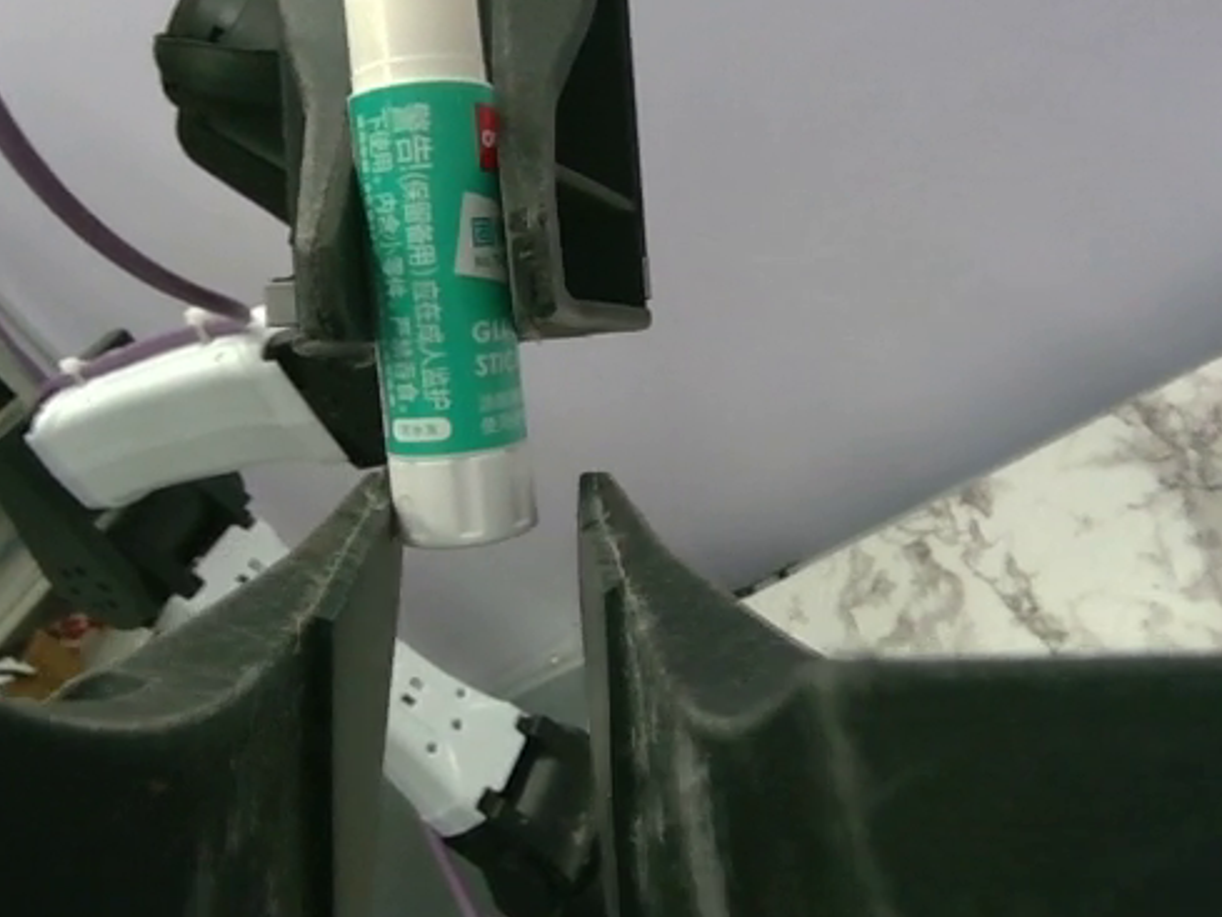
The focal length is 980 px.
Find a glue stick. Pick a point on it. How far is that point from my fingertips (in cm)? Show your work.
Where the fingertips would meet: pixel (498, 493), depth ≈ 14.9 cm
Glue stick: pixel (421, 93), depth ≈ 12.1 cm
Ahead = object depth - fingertip depth = 12.1 - 14.9 = -2.8 cm
Right of the fingertips ≈ -0.8 cm
Down from the fingertips ≈ -5.3 cm
Straight-line distance = √(ahead² + right² + down²) = √((-2.8)² + (-0.8)² + (-5.3)²) = 6.0 cm
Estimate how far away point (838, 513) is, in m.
0.771
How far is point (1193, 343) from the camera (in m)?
0.679
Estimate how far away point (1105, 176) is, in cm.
64.1
